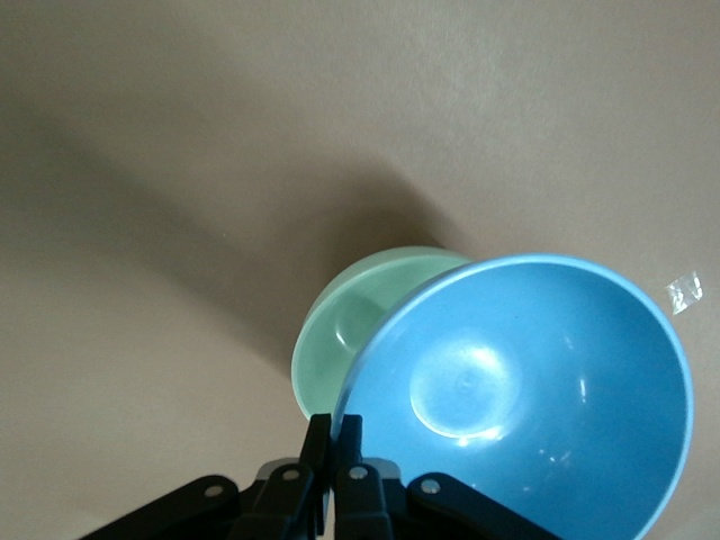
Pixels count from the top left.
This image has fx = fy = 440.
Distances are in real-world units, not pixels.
need distance point (x=411, y=88) to point (x=294, y=438)
Answer:
Around 24.6 centimeters
How far into the scene is point (x=700, y=459), counting from the camera?
Answer:
Around 38.8 centimeters
is there a green bowl here
Answer:
Yes
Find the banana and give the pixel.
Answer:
Not in the image
